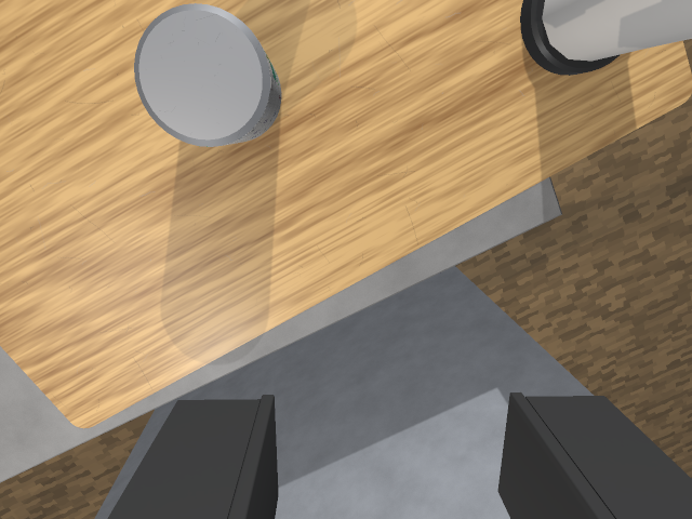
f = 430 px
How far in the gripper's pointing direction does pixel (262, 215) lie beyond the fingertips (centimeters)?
30.6

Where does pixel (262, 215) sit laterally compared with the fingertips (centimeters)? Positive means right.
-7.1

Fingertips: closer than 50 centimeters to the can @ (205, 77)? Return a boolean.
true

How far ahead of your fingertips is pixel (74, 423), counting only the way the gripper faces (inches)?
11.8

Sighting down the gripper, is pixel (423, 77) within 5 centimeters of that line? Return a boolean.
false

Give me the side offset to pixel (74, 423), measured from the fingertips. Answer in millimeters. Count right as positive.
-259

